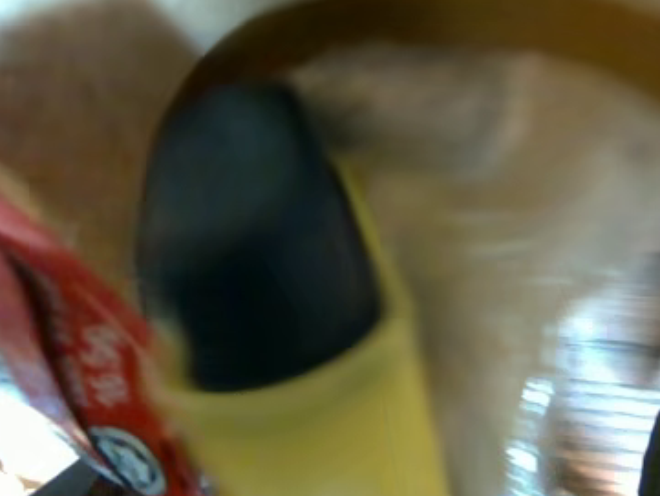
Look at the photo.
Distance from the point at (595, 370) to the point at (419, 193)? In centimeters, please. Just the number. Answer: 5
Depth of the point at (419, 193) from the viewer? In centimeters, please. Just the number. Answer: 8
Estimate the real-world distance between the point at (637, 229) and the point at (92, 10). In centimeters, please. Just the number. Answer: 8
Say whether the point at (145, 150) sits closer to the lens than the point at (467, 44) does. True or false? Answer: false
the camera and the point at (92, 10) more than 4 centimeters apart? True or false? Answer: true
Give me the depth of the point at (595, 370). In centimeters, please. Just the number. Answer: 10
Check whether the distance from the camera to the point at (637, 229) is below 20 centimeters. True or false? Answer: true
